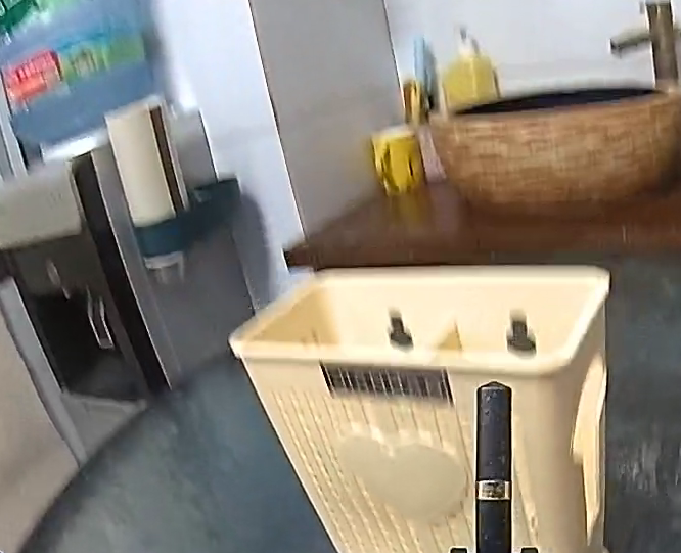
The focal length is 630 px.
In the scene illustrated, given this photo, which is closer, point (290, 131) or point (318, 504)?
point (318, 504)

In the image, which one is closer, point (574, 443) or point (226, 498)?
point (574, 443)

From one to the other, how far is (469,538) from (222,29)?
944 millimetres

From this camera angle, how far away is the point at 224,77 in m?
1.017

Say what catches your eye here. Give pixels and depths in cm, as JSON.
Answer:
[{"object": "black chopstick", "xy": [493, 479], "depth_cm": 11.1}]

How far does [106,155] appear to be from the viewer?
0.900m

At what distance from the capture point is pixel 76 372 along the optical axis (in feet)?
3.720

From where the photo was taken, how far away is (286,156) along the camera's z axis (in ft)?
3.369

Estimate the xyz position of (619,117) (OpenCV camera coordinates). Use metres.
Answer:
(0.333, -0.212, 0.718)

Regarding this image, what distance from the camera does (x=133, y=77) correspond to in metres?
0.993

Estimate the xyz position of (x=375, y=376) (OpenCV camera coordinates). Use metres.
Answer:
(0.012, 0.035, 0.222)

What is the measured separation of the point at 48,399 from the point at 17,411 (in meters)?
0.076

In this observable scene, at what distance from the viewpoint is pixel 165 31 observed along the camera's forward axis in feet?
3.422

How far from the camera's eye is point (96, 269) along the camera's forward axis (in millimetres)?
929

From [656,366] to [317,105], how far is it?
2.624 feet

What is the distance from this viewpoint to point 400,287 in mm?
288

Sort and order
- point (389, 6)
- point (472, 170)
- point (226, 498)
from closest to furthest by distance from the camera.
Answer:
point (226, 498), point (472, 170), point (389, 6)

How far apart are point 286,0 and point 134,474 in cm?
81.2
